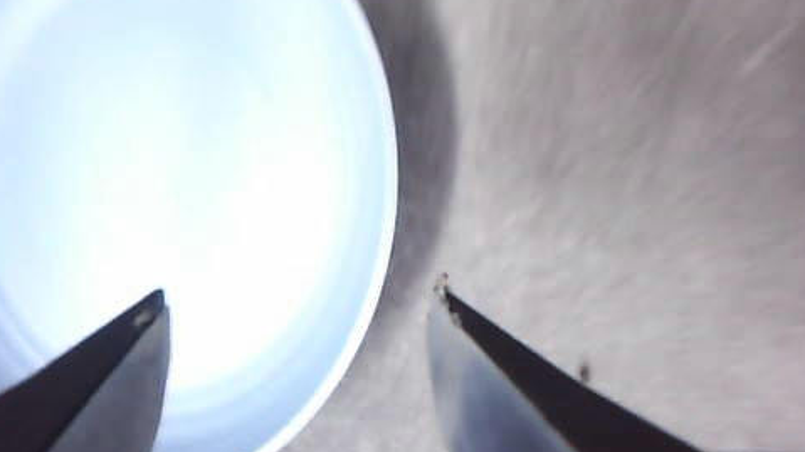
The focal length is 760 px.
Prompt: Which direction, left or right, aligns the end effector with the plate at [131, 101]?
Response: Left

Prompt: Forward gap along the approach axis between gripper tips and the plate at [131, 101]? Use millimetres.
Response: About 148 mm

